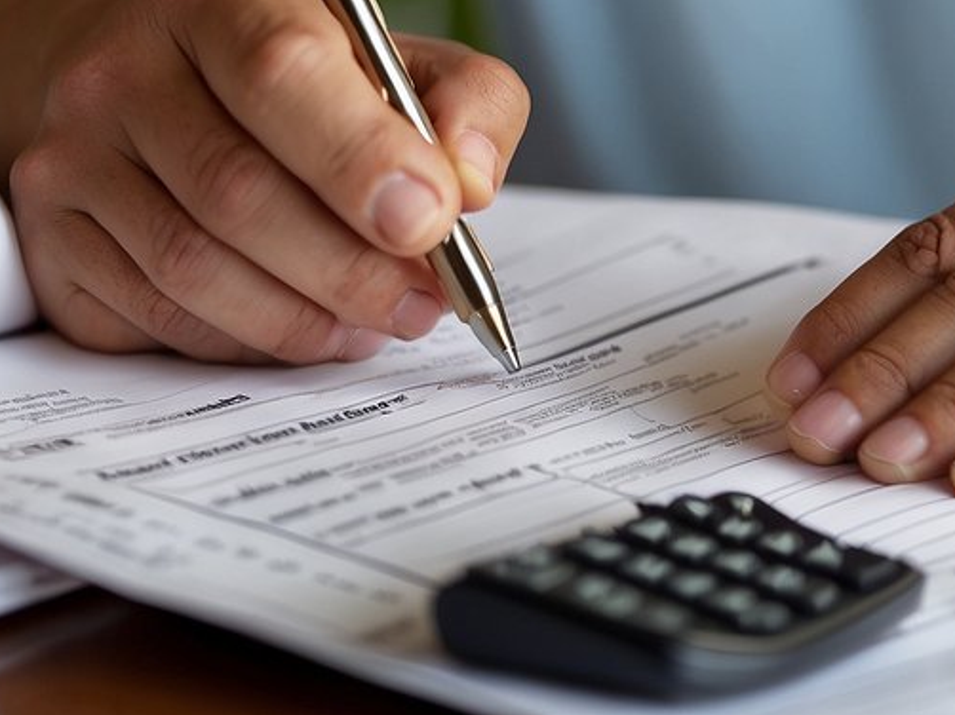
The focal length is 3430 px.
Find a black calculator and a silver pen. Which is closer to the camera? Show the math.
Black calculator: pixel (678, 603), depth ~ 55.7 cm
Silver pen: pixel (358, 19), depth ~ 68.3 cm
Depths: 55.7 < 68.3
Closer to the camera: black calculator
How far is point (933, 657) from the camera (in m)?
0.573
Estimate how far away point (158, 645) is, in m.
0.596
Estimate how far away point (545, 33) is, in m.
1.160
